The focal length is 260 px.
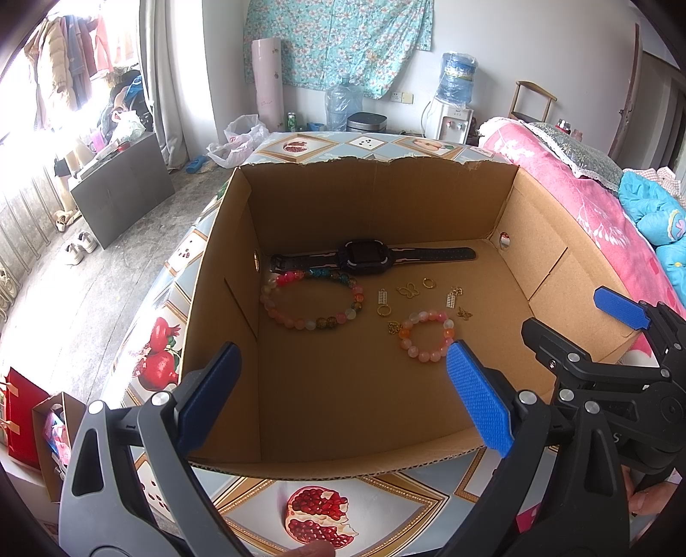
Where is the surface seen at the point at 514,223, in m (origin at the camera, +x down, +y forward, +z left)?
(-0.059, 0.257, -0.199)

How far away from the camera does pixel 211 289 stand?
0.133m

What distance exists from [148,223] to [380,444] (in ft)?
4.679

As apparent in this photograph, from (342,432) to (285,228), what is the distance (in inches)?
7.55

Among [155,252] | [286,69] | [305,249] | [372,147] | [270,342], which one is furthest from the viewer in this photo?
[286,69]

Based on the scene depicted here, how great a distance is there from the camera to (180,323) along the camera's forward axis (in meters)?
0.219

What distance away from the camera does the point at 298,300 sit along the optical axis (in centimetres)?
24.1

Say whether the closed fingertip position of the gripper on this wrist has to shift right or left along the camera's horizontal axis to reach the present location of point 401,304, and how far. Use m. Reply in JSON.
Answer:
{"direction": "right", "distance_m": 0.054}

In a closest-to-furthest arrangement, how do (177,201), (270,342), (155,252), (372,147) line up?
1. (270,342)
2. (372,147)
3. (155,252)
4. (177,201)

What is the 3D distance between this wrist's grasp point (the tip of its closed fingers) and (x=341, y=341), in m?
0.090

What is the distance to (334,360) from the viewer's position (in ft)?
0.676

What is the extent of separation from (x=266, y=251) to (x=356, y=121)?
150.4 centimetres

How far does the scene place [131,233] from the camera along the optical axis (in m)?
1.016

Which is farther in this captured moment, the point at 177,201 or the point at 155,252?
the point at 177,201

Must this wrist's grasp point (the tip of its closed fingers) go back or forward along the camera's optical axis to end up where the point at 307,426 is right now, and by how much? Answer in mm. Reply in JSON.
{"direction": "forward", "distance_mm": 39}

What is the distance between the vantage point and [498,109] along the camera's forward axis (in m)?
1.541

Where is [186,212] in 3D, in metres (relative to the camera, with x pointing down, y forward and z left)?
(-0.302, 1.104, 0.781)

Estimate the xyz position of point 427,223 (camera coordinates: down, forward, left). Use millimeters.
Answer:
(-55, 277, -92)

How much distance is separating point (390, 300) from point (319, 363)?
3.55 inches

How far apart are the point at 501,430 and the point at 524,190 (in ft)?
0.867

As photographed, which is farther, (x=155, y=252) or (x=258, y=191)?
(x=155, y=252)

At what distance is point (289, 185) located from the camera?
0.720ft

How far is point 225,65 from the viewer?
1161mm

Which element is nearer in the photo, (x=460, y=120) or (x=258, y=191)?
(x=258, y=191)

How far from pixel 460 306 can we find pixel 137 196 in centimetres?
146.6

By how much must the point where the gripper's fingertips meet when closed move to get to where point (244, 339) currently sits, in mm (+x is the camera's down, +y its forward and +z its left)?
(13, 47, 73)

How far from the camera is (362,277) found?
0.860ft
